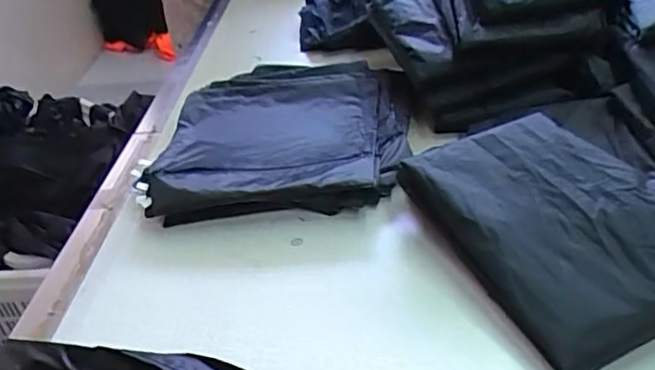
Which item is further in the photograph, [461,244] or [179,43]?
[179,43]

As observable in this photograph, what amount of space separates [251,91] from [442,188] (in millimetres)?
425

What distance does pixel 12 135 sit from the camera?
1.56 metres

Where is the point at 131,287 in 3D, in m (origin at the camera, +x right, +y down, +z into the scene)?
(-0.212, 0.111, 0.636)

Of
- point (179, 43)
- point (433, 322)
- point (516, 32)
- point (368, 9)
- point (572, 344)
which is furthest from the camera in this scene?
point (179, 43)

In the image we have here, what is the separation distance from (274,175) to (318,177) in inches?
2.16

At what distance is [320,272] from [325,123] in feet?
0.93

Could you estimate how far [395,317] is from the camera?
565 millimetres

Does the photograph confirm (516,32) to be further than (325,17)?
No

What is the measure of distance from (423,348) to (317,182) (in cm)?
23.5

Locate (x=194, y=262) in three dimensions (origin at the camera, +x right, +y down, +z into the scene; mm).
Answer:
(-151, 88, 668)

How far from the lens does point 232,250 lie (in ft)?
2.20

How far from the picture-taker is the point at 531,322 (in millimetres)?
516

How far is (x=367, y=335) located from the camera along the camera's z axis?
21.75 inches

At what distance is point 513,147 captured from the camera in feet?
2.13

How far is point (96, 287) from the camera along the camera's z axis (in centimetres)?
64.0

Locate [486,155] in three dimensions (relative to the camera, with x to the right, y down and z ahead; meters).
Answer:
(0.173, -0.032, 0.649)

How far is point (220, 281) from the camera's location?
2.076 ft

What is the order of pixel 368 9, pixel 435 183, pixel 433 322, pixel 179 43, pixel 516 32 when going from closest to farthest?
pixel 433 322, pixel 435 183, pixel 516 32, pixel 368 9, pixel 179 43

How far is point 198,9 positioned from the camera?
167.1cm

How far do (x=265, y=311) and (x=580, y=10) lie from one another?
587mm

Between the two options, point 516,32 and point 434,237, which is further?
point 516,32

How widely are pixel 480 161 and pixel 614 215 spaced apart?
0.478 feet
